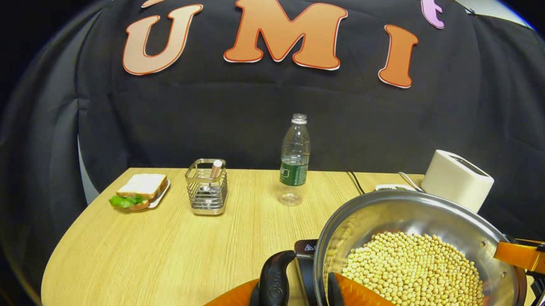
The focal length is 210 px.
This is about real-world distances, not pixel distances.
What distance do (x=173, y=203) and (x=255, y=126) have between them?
1.264 feet

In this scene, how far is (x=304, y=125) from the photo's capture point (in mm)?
429

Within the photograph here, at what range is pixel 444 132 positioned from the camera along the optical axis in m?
0.58

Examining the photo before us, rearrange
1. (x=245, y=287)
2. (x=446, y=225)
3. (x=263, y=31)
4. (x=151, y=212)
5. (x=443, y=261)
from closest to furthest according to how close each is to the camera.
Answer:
(x=245, y=287) → (x=443, y=261) → (x=446, y=225) → (x=151, y=212) → (x=263, y=31)

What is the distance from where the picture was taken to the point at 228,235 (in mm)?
357

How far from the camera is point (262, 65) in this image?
0.60 meters

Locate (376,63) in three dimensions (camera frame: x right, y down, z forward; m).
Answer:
(0.325, -0.352, 0.551)

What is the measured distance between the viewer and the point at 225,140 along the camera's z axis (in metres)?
0.70

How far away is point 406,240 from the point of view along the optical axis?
0.21 meters

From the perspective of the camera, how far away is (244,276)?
264 mm

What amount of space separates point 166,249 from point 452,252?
0.49 metres

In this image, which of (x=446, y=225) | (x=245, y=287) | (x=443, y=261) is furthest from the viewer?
(x=446, y=225)

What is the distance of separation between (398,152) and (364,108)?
24.3 centimetres

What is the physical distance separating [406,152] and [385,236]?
58.8 centimetres

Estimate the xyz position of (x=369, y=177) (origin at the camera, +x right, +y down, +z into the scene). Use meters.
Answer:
(0.322, 0.086, 0.617)

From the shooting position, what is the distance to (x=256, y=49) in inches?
22.32

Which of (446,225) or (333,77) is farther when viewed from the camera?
(333,77)

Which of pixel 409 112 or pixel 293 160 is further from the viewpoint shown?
pixel 409 112

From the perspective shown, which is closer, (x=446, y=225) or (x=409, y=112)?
(x=446, y=225)

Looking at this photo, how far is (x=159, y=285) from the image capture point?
22.0cm

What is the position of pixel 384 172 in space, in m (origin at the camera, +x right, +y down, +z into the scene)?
(0.443, 0.078, 0.714)

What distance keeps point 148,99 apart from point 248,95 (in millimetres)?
371

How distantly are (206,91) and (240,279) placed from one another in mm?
609
